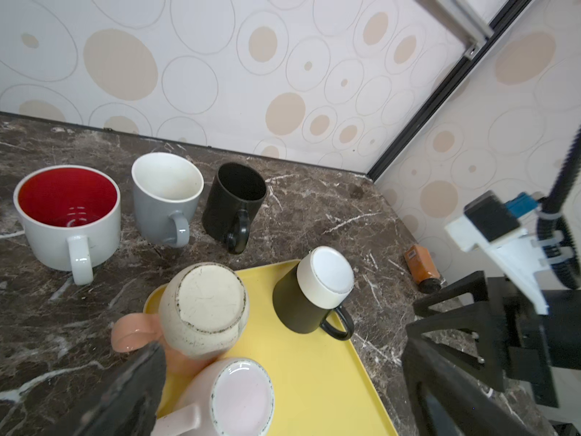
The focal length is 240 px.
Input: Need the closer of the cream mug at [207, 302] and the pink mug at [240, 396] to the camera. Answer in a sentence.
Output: Weighing the cream mug at [207, 302] against the pink mug at [240, 396] for camera distance, the nearer is the pink mug.
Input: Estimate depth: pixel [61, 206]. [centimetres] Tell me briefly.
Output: The depth of pixel [61, 206] is 27.8 centimetres.
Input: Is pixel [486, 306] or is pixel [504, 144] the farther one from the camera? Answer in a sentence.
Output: Between pixel [486, 306] and pixel [504, 144], the more distant from the lens is pixel [504, 144].
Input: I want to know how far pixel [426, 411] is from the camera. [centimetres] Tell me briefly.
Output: The distance between the lens and pixel [426, 411] is 8.2 centimetres.
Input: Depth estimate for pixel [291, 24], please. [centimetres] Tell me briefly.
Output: Pixel [291, 24] lies at roughly 46.1 centimetres from the camera.
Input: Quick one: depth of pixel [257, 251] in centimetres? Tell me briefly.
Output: The distance between the lens and pixel [257, 251] is 42.2 centimetres.
